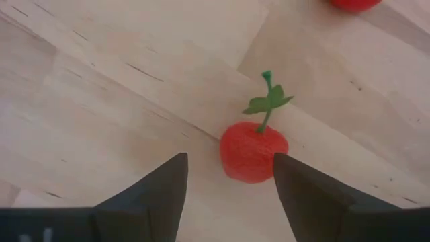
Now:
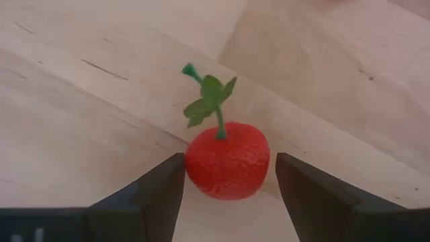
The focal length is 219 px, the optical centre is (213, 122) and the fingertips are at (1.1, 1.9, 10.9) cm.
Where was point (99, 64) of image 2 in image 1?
[141, 67]
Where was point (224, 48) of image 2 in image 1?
[242, 58]
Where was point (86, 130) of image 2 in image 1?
[126, 120]
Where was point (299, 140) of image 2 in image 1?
[298, 136]
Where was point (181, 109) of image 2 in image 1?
[205, 107]
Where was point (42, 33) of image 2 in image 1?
[96, 40]
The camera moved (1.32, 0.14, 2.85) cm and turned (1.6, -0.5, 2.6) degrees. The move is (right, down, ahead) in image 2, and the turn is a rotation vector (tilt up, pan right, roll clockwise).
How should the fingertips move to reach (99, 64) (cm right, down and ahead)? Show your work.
In image 1: (141, 67)
Lens distortion: small
Without the rotation = (141, 67) rotated by (-1.6, 0.5, -2.6) degrees = (141, 77)
Parallax in x = 141 - 99 = 42 px
Pixels from centre = 141 - 213 = -72 px
Depth = (focal length * move right - pixels from centre * move ahead) / parallax = (219 * 1.32 - (-72) * 2.85) / 42 = (289.08 - (-205.2)) / 42 = 494.28 / 42 = 11.8 cm
Right of the camera = (x - centre x) * depth / focal length = (99 - 213) * 11.8 / 219 = -6.1 cm
Down from the camera = (y - centre y) * depth / focal length = (64 - 122) * 11.8 / 219 = -3.1 cm
Offset = (right, down, depth) - fingertips = (-6.1, -3.1, 11.8) - (1.1, 1.9, 10.9) = (-7.2, -5.0, 0.9) cm
Is that point where the fingertips would close? no
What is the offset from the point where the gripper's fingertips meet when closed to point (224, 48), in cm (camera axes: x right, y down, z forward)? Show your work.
In image 1: (242, 58)
Lens distortion: small
Without the rotation = (242, 58) rotated by (-1.6, 0.5, -2.6) degrees = (241, 63)
Parallax in x = 241 - 224 = 17 px
Pixels from centre = 241 - 213 = 28 px
Depth = (focal length * move right - pixels from centre * move ahead) / parallax = (219 * 1.32 - 28 * 2.85) / 17 = (289.08 - 79.8) / 17 = 209.28 / 17 = 12.3 cm
Right of the camera = (x - centre x) * depth / focal length = (224 - 213) * 12.3 / 219 = 0.6 cm
Down from the camera = (y - centre y) * depth / focal length = (48 - 122) * 12.3 / 219 = -4.2 cm
Offset = (right, down, depth) - fingertips = (0.6, -4.2, 12.3) - (1.1, 1.9, 10.9) = (-0.5, -6.1, 1.4) cm
Is that point where the fingertips would close? no
